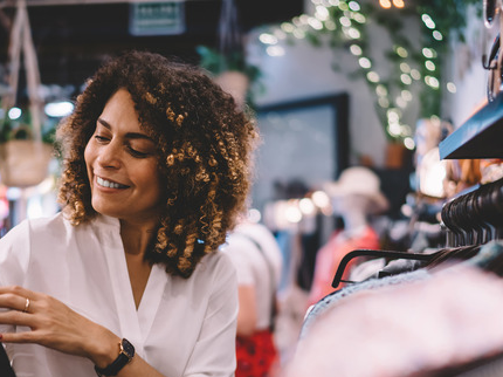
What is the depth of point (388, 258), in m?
1.507
